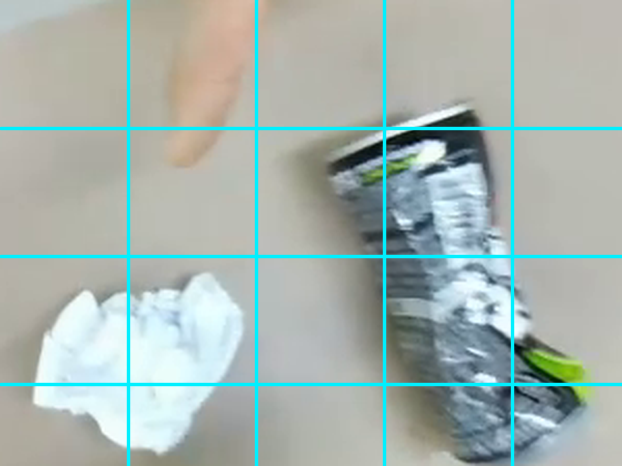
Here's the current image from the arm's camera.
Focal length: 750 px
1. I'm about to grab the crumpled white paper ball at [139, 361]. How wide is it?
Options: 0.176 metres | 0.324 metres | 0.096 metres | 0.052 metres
0.052 metres
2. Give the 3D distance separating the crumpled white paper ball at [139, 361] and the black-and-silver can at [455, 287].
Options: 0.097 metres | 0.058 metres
0.097 metres
